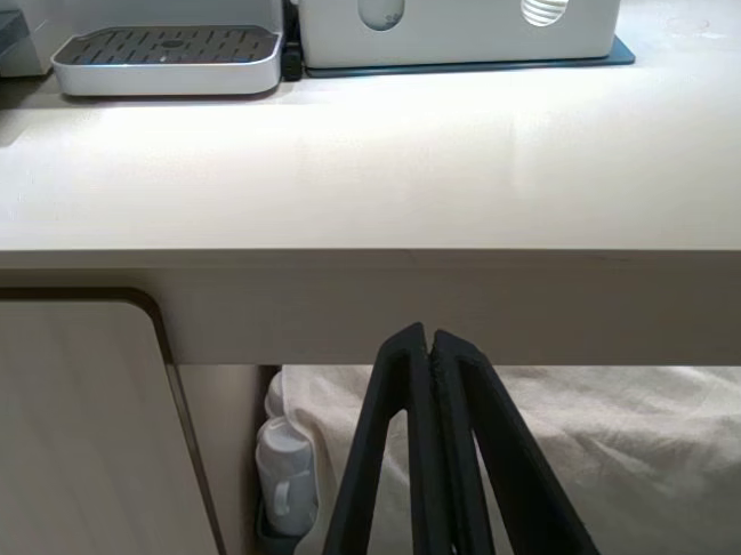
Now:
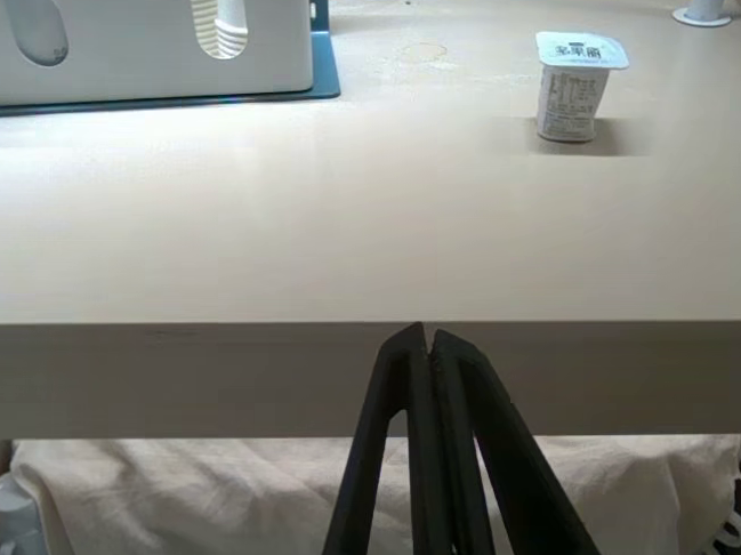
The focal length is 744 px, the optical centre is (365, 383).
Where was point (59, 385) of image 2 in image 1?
[481, 308]
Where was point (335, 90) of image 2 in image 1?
[630, 57]
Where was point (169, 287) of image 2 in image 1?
[588, 220]
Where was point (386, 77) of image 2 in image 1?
[666, 46]
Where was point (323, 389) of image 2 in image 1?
[719, 315]
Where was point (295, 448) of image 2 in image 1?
[546, 398]
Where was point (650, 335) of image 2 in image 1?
out of view
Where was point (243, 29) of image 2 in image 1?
out of view
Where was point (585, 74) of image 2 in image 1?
out of view
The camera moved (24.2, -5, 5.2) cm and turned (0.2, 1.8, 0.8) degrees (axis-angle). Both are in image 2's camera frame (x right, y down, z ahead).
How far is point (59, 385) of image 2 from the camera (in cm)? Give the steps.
Same point in image 1: (481, 308)
Lens distortion: small
Corrected for the turn = (481, 308) rotated by (-0.2, -1.8, -0.8) degrees = (456, 310)
Shift in x = 456 − 59 = 397 px
Pixels from centre = 456 − 365 = 91 px
Depth = (focal length × move right − pixels from centre × move ahead) ÷ shift = (744 × 24.2 − 91 × 5.2) ÷ 397 = (18004.8 − 473.2) ÷ 397 = 17531.6 ÷ 397 = 44.2 cm
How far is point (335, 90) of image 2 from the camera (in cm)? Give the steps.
Same point in image 1: (630, 57)
Lens distortion: small
Corrected for the turn = (630, 57) rotated by (-0.2, -1.8, -0.8) degrees = (599, 60)
Shift in x = 599 − 335 = 264 px
Pixels from centre = 599 − 365 = 234 px
Depth = (focal length × move right − pixels from centre × move ahead) ÷ shift = (744 × 24.2 − 234 × 5.2) ÷ 264 = (18004.8 − 1216.8) ÷ 264 = 16788 ÷ 264 = 63.6 cm
